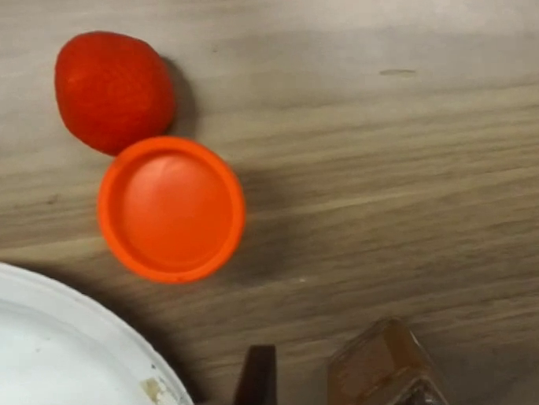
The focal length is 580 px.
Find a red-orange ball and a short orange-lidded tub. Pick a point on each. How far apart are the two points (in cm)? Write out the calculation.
Red-orange ball: pixel (112, 91), depth ~ 20.2 cm
Short orange-lidded tub: pixel (171, 209), depth ~ 20.4 cm
Offset in the image plane ~ 4.6 cm
Depth offset = 20.4 - 20.2 = 0.2 cm
Distance = sqrt(offset in the image plane**2 + depth offset**2) = sqrt(4.6**2 + 0.2**2) = 4.6 cm
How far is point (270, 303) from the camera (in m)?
0.264
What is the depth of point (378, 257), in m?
0.260
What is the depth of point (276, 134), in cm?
24.8
